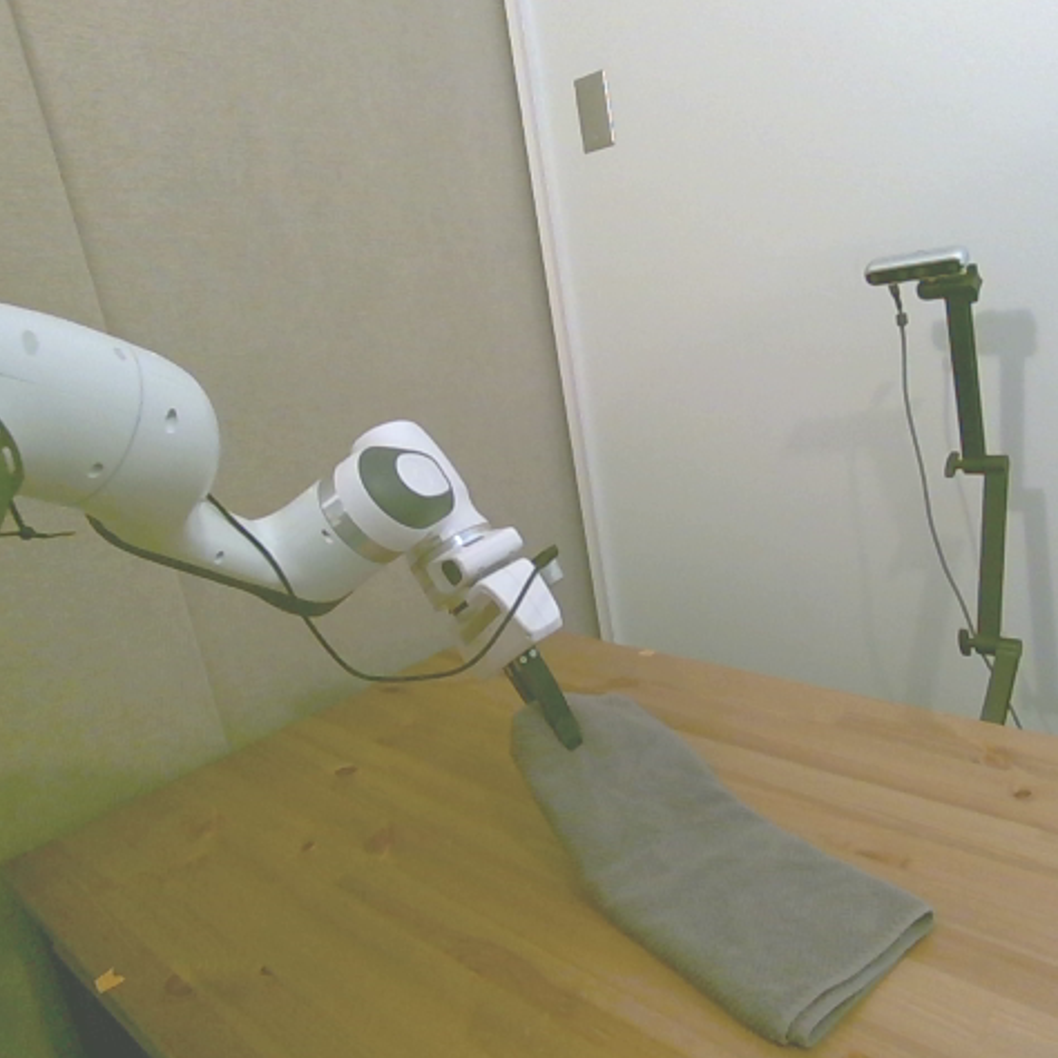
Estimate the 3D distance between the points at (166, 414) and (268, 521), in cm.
23.4
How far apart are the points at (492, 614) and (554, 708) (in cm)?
10.6
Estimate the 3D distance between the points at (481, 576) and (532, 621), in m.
0.060
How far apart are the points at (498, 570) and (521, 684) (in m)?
0.134
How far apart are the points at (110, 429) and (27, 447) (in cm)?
4.2
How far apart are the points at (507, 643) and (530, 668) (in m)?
0.036
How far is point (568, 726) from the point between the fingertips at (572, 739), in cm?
1.6
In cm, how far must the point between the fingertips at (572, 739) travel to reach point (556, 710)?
3.4
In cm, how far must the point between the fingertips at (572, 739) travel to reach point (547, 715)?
3.6
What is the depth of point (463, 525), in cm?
81.7
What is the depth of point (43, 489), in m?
0.512
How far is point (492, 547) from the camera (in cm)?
77.3
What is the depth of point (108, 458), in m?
0.517
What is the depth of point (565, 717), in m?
0.826
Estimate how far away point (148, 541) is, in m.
0.614
